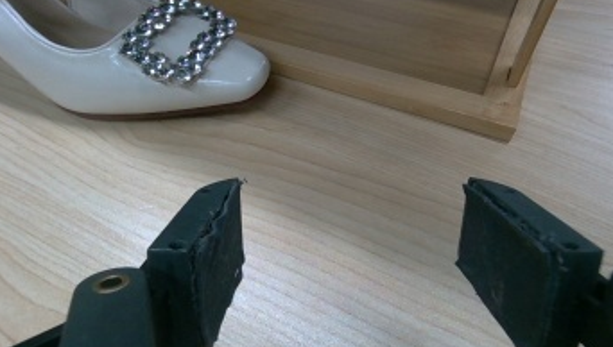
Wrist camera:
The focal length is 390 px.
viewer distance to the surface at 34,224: 17.2 cm.
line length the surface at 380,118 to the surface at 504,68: 8.1 cm.
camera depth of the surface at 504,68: 22.1 cm.
